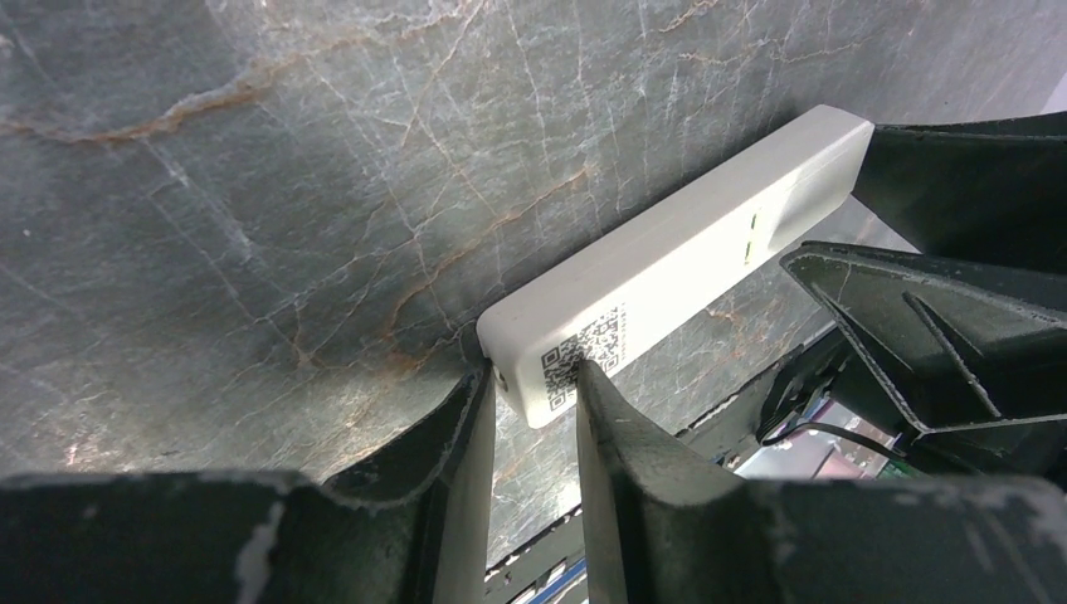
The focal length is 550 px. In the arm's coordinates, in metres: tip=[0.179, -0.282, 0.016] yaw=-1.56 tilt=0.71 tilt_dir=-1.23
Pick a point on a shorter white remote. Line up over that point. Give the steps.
Shorter white remote: pixel (602, 307)
Spot straight below the gripper: (534, 371)
Error right in the picture ≈ 0.014 m
Error up in the picture ≈ 0.021 m
Picture right, in the arm's axes = (cos(yaw), sin(yaw)) = (cos(-1.56), sin(-1.56)) = (0.011, -1.000)
Picture up, in the arm's axes = (-sin(yaw), cos(yaw)) = (1.000, 0.011)
Move = error right × picture right + error up × picture up = 0.014 × (0.011, -1.000) + 0.021 × (1.000, 0.011) = (0.021, -0.014) m
Goal = tip + move = (0.179, -0.282) + (0.021, -0.014) = (0.200, -0.296) m
Distance to move = √(0.021² + (-0.014)²) = 0.025 m
Lined up already (within 0.02 m)? 0.025 ≥ 0.02, so no
